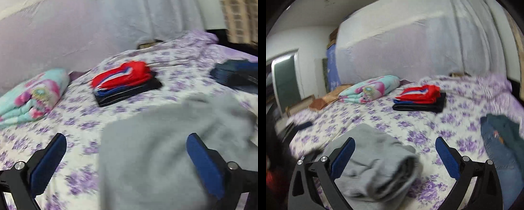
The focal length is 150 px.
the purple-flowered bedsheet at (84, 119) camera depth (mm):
431
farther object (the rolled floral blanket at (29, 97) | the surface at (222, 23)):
surface at (222, 23)
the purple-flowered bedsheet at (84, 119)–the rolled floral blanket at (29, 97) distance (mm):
253
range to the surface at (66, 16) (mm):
709
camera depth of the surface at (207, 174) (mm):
74
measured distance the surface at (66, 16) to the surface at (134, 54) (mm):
477
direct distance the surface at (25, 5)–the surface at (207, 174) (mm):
1094
